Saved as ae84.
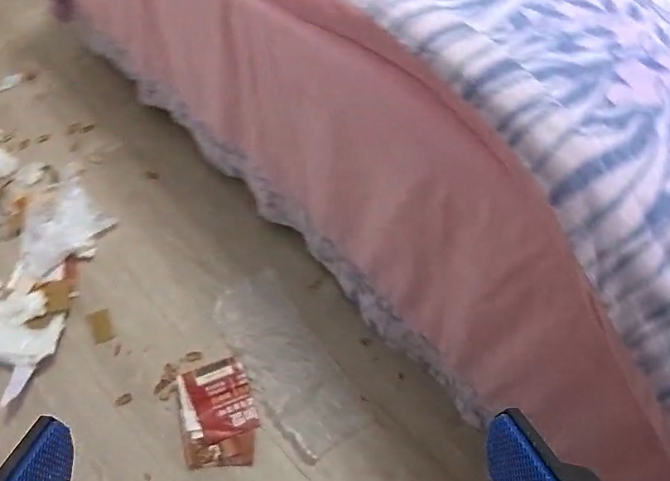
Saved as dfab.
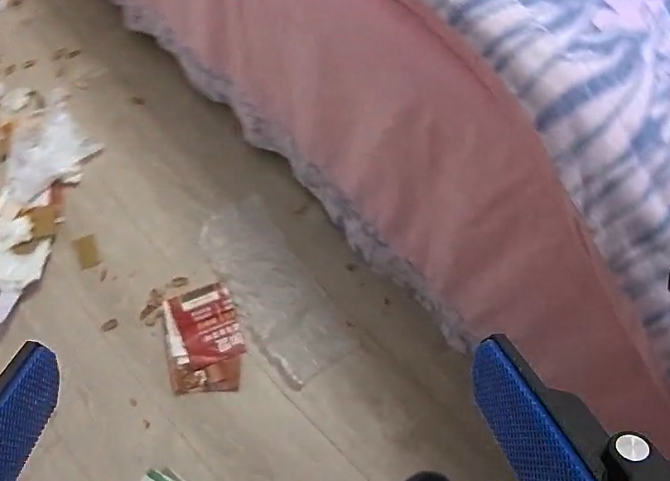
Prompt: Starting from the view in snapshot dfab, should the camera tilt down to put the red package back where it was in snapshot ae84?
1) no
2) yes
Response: 1

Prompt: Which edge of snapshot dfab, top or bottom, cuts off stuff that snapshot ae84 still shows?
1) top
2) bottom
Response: 1

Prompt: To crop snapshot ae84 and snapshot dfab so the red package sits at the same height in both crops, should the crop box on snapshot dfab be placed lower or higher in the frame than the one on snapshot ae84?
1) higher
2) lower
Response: 1

